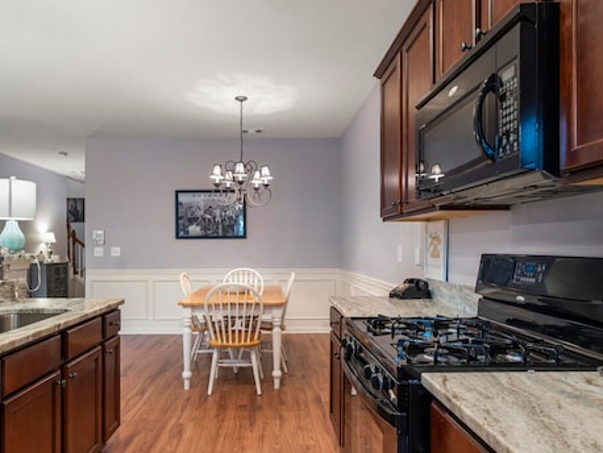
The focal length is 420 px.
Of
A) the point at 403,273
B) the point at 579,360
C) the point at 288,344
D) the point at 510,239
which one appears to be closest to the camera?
the point at 579,360

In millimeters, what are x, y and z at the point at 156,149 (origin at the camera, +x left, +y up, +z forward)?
(1948, 1016, 5511)

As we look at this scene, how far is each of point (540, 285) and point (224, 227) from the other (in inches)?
175

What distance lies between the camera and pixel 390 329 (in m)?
1.55

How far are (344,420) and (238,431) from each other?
3.17 feet

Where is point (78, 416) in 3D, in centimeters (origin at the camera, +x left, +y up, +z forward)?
(103, -88, 179)

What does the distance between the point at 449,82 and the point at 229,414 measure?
2.44 m

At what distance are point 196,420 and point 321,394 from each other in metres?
1.01

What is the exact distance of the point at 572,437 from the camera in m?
0.71

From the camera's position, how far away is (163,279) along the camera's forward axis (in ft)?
17.7

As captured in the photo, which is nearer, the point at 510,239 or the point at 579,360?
the point at 579,360

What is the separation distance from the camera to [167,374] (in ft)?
12.0

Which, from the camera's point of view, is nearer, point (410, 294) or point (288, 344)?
point (410, 294)

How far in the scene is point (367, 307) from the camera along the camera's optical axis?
2.14m

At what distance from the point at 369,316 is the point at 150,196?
14.4 feet

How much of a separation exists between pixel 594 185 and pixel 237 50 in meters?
2.61

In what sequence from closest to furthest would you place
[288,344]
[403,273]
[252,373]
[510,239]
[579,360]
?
[579,360]
[510,239]
[403,273]
[252,373]
[288,344]

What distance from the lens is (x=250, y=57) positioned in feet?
10.7

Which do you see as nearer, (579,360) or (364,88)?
(579,360)

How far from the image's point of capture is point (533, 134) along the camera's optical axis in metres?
1.09

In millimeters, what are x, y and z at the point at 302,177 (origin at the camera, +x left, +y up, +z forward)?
(5, 652, 5682)

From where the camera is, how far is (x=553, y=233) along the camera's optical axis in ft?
5.04

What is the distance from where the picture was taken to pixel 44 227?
7909 millimetres
